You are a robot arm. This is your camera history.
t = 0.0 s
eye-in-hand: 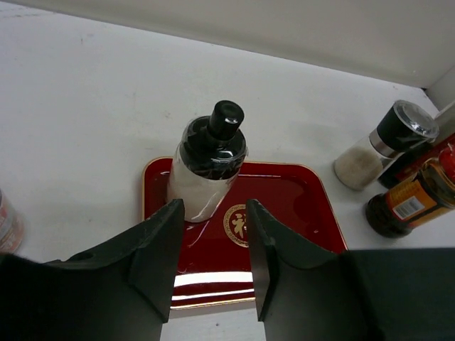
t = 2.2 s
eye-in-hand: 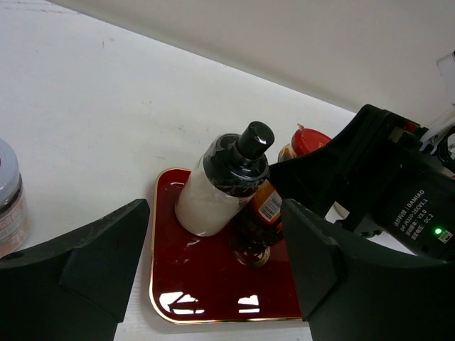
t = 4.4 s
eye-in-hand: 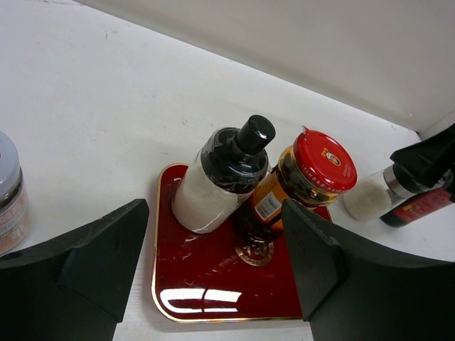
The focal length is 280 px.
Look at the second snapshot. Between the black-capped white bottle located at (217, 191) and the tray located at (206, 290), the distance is 108mm.
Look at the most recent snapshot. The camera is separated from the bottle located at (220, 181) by 232mm.
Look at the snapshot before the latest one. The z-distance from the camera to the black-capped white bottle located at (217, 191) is 239mm.
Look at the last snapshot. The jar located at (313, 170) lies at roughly 227mm from the camera.
